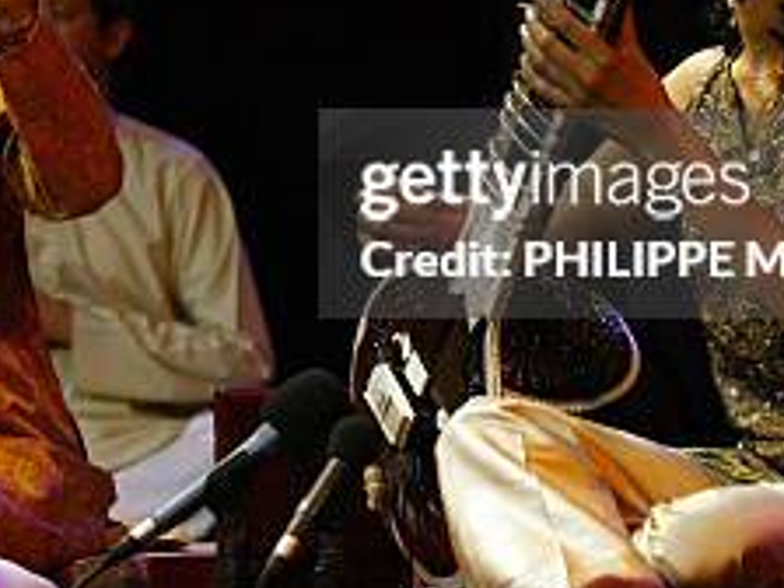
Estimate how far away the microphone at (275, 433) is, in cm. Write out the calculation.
Opposite edges: (127, 558), (322, 370)
True size parallel to the image plane ≈ 29.0 cm
Size in pixels = sqrt((322 - 127)^2 + (558 - 370)^2) = 271 px
Focal length ≈ 6370 px
Distance = focal length * true size / size in pixels = 6370 * 29.0 / 271 = 681.7 cm
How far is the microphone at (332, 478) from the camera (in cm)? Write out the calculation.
Opposite edges: (369, 416), (275, 568)
True size parallel to the image plane ≈ 19.1 cm
Size in pixels = sqrt((369 - 275)^2 + (568 - 416)^2) = 179 px
Distance = focal length * true size / size in pixels = 6370 * 19.1 / 179 = 679.7 cm
